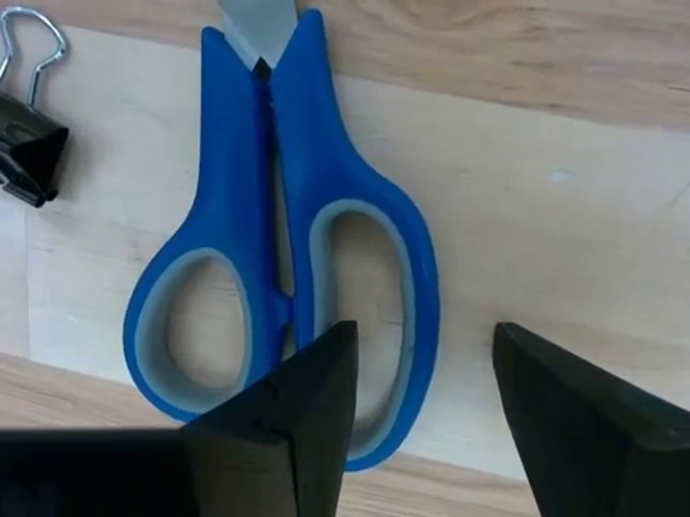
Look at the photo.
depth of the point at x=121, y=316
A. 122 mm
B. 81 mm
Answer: A. 122 mm
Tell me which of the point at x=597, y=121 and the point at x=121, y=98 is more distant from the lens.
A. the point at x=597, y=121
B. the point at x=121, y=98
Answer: B. the point at x=121, y=98
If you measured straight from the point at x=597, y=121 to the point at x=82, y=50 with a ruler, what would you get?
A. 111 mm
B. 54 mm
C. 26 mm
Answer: A. 111 mm
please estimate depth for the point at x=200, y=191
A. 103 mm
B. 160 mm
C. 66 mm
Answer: A. 103 mm
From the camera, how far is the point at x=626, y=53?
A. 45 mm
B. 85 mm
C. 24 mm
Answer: B. 85 mm
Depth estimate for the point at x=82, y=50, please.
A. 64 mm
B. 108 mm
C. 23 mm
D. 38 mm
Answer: B. 108 mm
